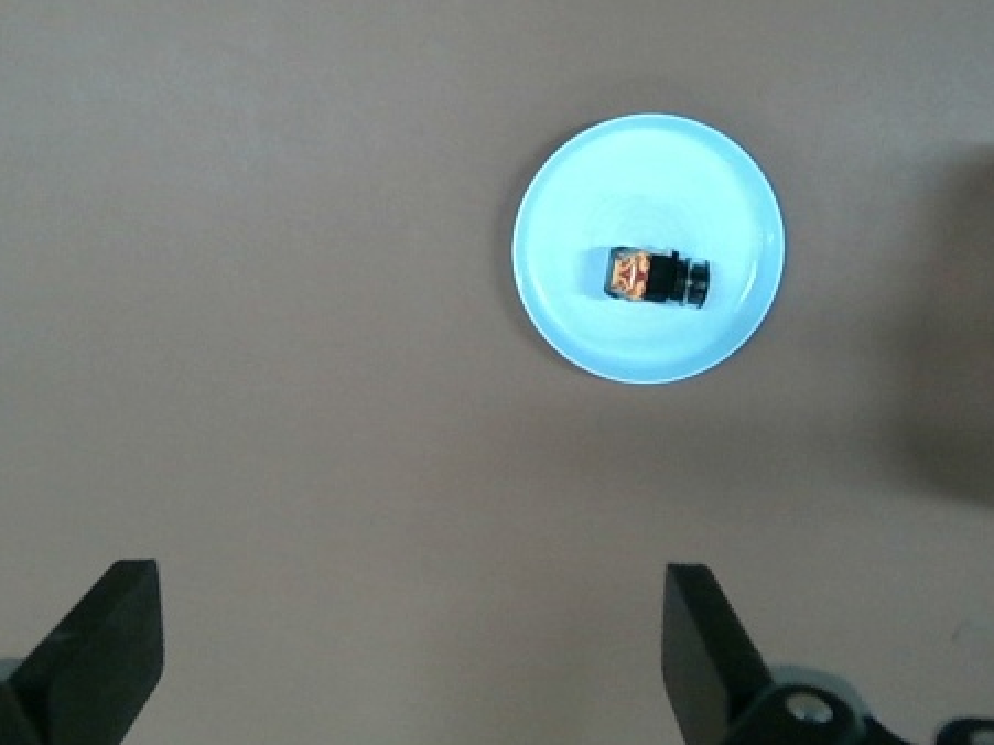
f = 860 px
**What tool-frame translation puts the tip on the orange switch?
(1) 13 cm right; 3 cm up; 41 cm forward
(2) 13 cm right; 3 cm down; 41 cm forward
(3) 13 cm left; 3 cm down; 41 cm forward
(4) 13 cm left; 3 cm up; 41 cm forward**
(1)

